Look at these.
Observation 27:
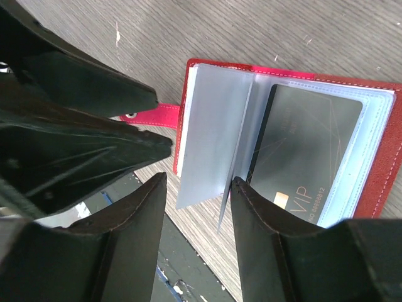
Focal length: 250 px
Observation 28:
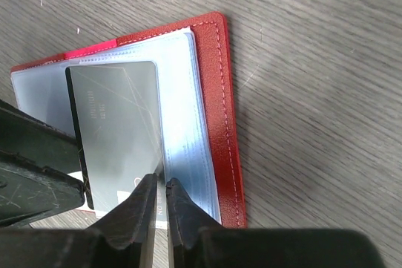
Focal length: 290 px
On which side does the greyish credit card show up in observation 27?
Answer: right
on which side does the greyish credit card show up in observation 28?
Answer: left
